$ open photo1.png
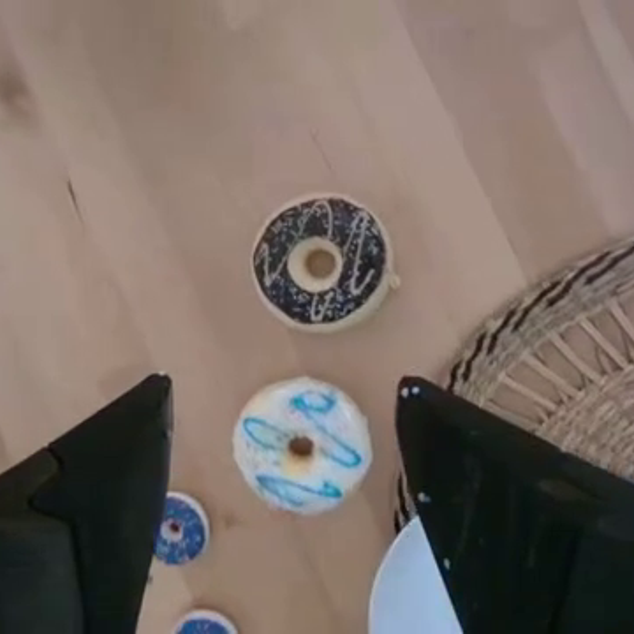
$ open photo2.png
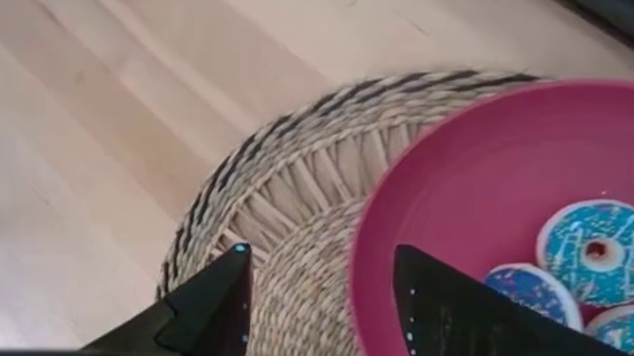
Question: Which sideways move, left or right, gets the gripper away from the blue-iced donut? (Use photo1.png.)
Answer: right

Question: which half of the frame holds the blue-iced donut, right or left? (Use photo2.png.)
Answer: right

